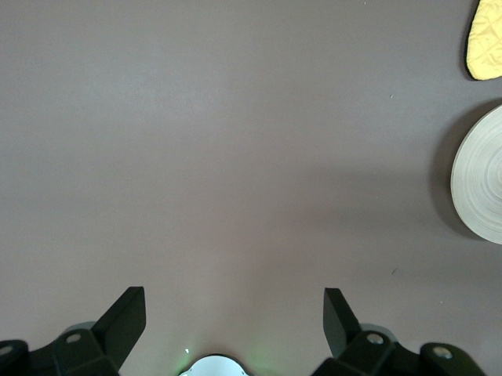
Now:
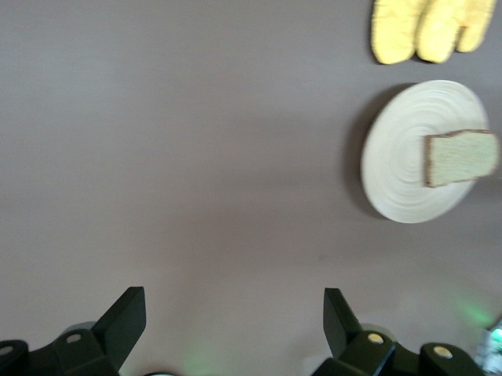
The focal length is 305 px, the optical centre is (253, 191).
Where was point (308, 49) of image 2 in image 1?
[399, 67]
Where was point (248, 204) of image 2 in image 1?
[330, 209]
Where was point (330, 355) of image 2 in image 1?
on the gripper
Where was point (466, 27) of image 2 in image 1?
out of view
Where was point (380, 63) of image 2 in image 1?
[475, 78]
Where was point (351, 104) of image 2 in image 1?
[441, 119]
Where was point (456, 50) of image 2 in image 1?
out of view
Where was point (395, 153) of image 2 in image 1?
[491, 170]
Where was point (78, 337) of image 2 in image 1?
on the gripper
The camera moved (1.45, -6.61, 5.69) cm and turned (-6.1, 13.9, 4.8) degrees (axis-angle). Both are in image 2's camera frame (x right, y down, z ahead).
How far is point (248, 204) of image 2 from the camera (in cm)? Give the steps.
Match in image 1: (330, 209)
Lens distortion: small
Without the rotation = (330, 209) rotated by (6.1, -13.9, -4.8) degrees = (254, 173)
Disparity in y = 173 - 204 = -31 px
Pixels from centre = 173 - 191 = -18 px
Depth = (focal length * move down - pixels from centre * move ahead) / disparity = (305 * (-6.61) - (-18) * 5.69) / (-31) = (-2016.05 - (-102.42)) / (-31) = -1913.63 / (-31) = 61.7 cm
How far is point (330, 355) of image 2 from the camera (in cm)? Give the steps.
Match in image 1: it moves with the camera, so can't triangulate
Depth ~ 78.6 cm
